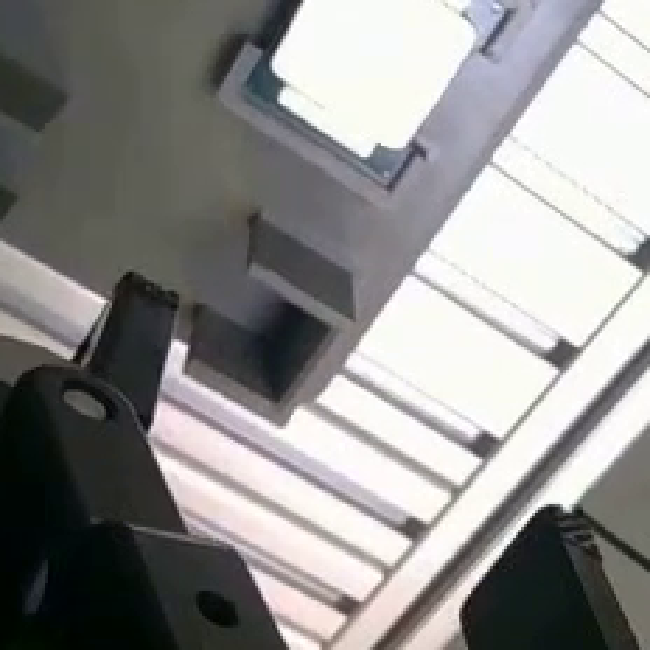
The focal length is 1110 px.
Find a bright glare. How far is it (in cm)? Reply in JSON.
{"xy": [374, 49], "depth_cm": 28.0}
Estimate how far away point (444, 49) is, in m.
0.281
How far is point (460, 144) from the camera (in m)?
0.308
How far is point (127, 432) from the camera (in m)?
0.106
